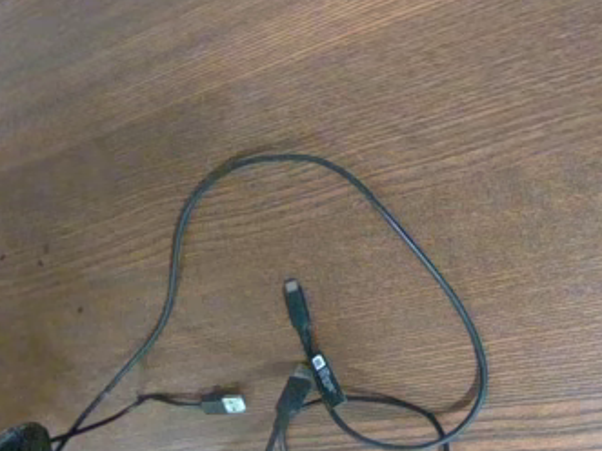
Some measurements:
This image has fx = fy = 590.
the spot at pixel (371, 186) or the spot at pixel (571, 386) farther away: The spot at pixel (371, 186)
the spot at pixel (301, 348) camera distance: 38.6 cm
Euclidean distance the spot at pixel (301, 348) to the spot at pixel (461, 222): 13.1 cm
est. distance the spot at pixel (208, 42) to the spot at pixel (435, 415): 29.1 cm
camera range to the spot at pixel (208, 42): 41.9 cm
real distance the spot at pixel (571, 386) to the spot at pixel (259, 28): 29.9 cm
